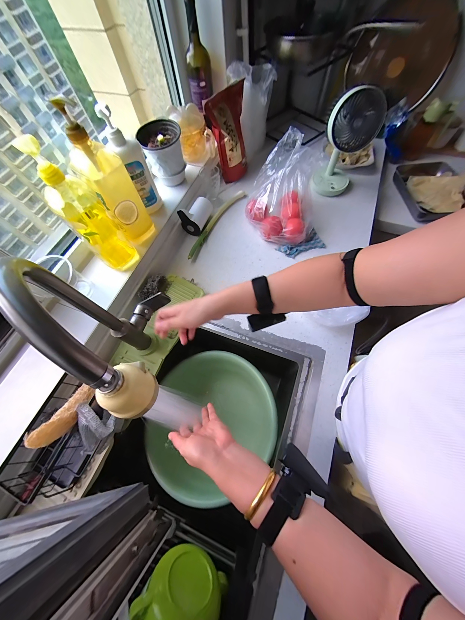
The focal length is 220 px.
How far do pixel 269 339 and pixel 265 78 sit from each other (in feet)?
2.765

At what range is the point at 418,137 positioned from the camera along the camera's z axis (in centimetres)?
89.0

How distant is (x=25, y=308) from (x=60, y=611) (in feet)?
0.790

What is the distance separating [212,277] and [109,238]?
0.910ft

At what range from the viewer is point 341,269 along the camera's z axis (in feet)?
1.054

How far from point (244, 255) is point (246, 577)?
715 millimetres

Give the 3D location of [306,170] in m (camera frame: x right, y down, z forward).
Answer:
(0.211, -0.398, 0.614)

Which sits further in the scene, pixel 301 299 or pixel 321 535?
pixel 301 299

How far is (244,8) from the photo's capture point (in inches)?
24.27

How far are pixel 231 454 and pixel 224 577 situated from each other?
0.290m

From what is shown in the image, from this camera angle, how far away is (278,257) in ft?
2.183

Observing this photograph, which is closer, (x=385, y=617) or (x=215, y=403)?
(x=385, y=617)

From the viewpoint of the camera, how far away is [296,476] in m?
0.301

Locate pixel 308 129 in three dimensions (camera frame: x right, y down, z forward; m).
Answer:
(0.330, -0.781, 0.931)

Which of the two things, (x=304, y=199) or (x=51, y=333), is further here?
(x=304, y=199)

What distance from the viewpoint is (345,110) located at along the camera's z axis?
597mm

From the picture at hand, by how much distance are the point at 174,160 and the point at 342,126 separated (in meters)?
0.478

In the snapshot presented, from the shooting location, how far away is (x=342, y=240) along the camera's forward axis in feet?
2.288

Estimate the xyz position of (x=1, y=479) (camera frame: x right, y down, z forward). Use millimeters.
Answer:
(-424, 310, 395)

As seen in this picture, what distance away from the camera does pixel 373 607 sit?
197 mm

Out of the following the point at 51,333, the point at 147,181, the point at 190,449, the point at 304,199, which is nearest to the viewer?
the point at 51,333

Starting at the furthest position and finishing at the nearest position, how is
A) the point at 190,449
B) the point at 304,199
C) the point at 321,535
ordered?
the point at 304,199 → the point at 190,449 → the point at 321,535

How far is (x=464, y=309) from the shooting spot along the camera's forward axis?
0.586ft
